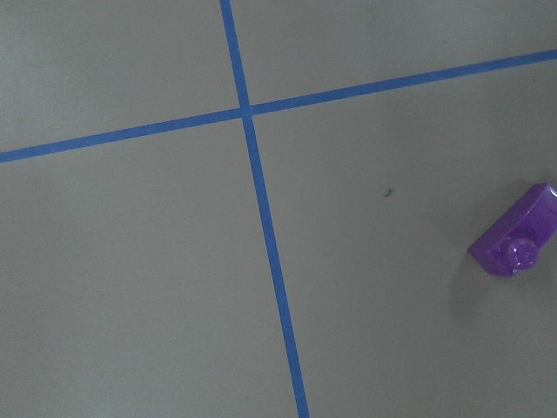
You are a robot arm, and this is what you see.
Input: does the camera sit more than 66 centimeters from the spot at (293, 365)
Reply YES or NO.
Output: NO.
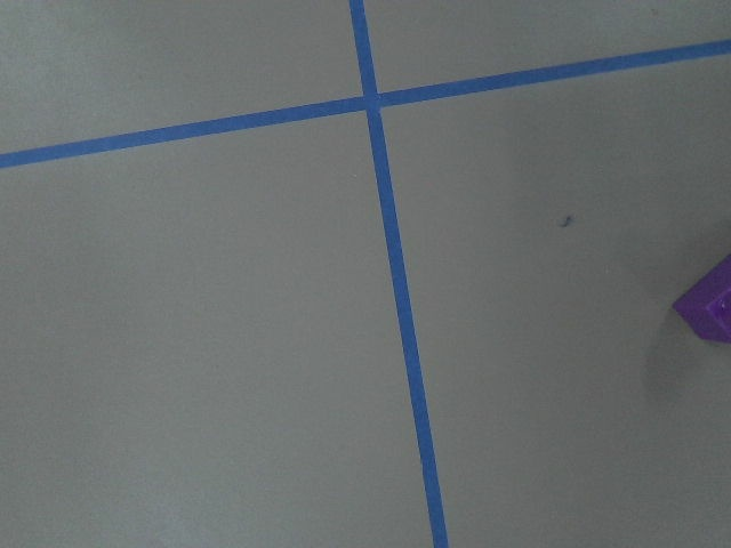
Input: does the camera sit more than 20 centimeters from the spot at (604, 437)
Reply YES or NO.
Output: YES.
